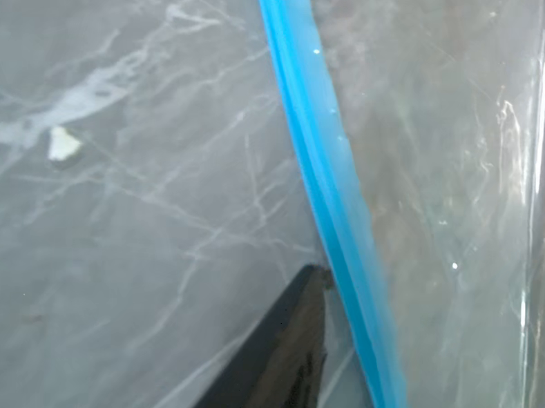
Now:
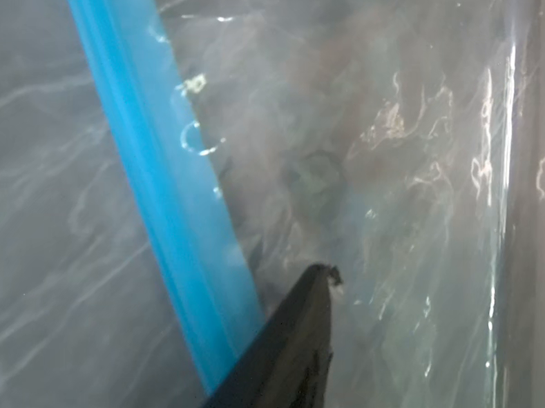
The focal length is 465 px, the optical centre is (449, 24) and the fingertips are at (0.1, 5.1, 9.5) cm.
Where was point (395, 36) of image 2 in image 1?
[479, 26]
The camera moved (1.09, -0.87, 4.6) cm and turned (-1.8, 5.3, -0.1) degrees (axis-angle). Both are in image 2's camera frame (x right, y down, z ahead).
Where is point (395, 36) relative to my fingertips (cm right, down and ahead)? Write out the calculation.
In image 1: (479, 26)
Lens distortion: small
Without the rotation = (479, 26) rotated by (1.8, -5.3, 0.1) degrees = (436, 11)
Parallax in x = 436 − 395 = 41 px
Pixels from centre = 436 − 449 = -13 px
Depth = (focal length × move right − pixels from centre × move ahead) / parallax = (465 × 1.09 − (-13) × 4.6) / 41 = (506.85 − (-59.8)) / 41 = 566.65 / 41 = 13.8 cm
Right of the camera = (x − centre x) × depth / focal length = (395 − 449) × 13.8 / 465 = -1.6 cm
Down from the camera = (y − centre y) × depth / focal length = (36 − 24) × 13.8 / 465 = 0.4 cm
Offset = (right, down, depth) − fingertips = (-1.6, 0.4, 13.8) − (0.1, 5.1, 9.5) = (-1.7, -4.7, 4.3) cm
Is that point where the fingertips would close? no
